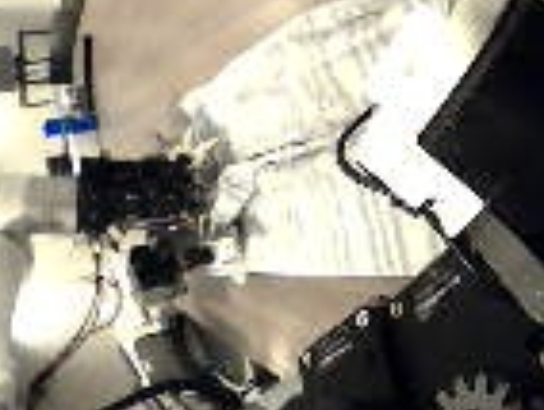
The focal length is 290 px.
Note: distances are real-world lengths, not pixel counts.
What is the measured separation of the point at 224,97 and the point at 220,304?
422mm

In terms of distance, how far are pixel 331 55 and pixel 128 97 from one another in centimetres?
65.8

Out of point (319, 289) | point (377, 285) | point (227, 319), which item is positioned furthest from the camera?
point (227, 319)

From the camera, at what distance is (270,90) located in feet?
1.035

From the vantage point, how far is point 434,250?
229 mm

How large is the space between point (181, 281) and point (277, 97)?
0.252 meters

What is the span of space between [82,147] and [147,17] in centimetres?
73.4

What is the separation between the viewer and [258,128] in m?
0.350

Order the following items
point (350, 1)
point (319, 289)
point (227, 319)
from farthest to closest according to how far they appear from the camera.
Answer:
1. point (227, 319)
2. point (319, 289)
3. point (350, 1)

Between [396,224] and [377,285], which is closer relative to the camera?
[396,224]

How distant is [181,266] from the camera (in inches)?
13.94

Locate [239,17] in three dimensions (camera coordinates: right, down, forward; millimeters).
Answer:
(-44, -249, 334)

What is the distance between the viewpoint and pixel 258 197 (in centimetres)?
38.3

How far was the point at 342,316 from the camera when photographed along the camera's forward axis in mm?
354

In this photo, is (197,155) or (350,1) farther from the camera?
(197,155)

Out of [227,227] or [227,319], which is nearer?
[227,227]

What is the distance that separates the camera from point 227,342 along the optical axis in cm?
62.8

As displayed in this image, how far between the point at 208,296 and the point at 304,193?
0.417 m

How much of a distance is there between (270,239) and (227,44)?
27.8 centimetres

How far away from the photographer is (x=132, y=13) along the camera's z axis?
1.913ft

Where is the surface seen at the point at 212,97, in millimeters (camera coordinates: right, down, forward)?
(-88, -157, 402)

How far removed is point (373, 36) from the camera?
21.1 centimetres

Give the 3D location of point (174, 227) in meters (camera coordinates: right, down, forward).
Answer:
(-0.126, 0.032, 0.366)
